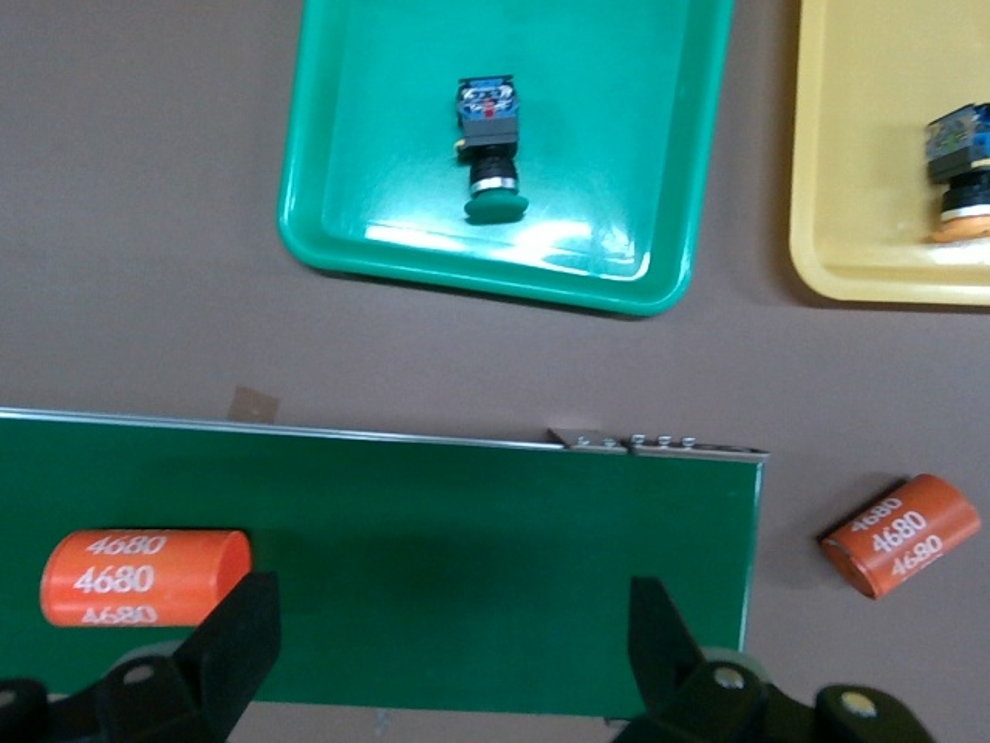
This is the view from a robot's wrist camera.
1. Tell me the coordinates of the orange cylinder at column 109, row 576 in the camera's frame of reference, where the axes are x right, y down, z forward, in inches.
(-7.0, 3.6, 10.6)
